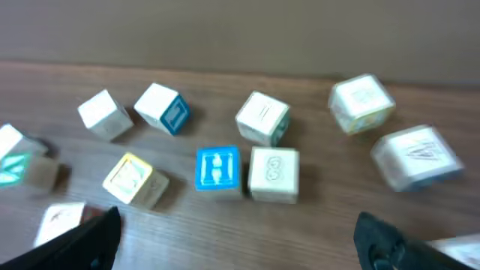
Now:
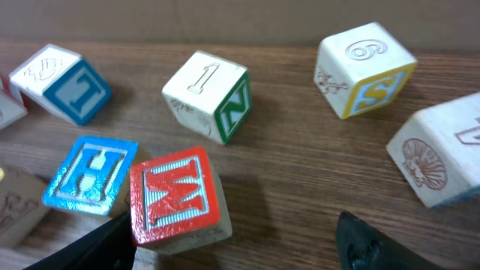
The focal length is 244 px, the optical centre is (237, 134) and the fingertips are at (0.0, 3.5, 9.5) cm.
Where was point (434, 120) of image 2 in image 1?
[397, 143]
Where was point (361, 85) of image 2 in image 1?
[361, 117]
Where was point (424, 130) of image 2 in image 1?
[391, 148]
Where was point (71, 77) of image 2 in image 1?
[172, 106]
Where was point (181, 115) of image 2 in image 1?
[245, 132]
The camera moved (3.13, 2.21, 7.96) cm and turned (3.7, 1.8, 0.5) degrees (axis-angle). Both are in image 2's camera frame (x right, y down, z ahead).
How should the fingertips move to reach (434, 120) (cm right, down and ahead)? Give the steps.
Match in image 1: (397, 143)
Lens distortion: small
Corrected for the turn = (397, 143) rotated by (-3.7, -1.8, -0.5) degrees = (387, 157)
Parallax in x = 387 − 434 = -47 px
Pixels from centre = 387 − 237 = 150 px
Depth = (focal length × move right − pixels from centre × move ahead) / parallax = (244 × 3.13 − 150 × 7.96) / (-47) = (763.72 − 1194) / (-47) = -430.28 / (-47) = 9.2 cm
Right of the camera = (x − centre x) × depth / focal length = (434 − 237) × 9.2 / 244 = 7.4 cm
Down from the camera = (y − centre y) × depth / focal length = (120 − 134) × 9.2 / 244 = -0.5 cm
From the fingertips = (right, down, depth) − fingertips = (7.4, -0.5, 9.2) − (0.0, 3.5, 9.5) = (7.4, -4.0, -0.3) cm
Between the fingers? no
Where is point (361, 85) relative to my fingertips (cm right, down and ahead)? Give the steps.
Match in image 1: (361, 117)
Lens distortion: small
Corrected for the turn = (361, 117) rotated by (-3.7, -1.8, -0.5) degrees = (351, 132)
Parallax in y = 132 − 85 = 47 px
Pixels from centre = 132 − 134 = -2 px
Depth = (focal length × move down − pixels from centre × move ahead) / parallax = (244 × 2.21 − (-2) × 7.96) / 47 = (539.24 − (-15.92)) / 47 = 555.16 / 47 = 11.8 cm
Right of the camera = (x − centre x) × depth / focal length = (361 − 237) × 11.8 / 244 = 6.0 cm
Down from the camera = (y − centre y) × depth / focal length = (85 − 134) × 11.8 / 244 = -2.4 cm
From the fingertips = (right, down, depth) − fingertips = (6.0, -2.4, 11.8) − (0.0, 3.5, 9.5) = (6.0, -5.9, 2.3) cm
Between the fingers? no
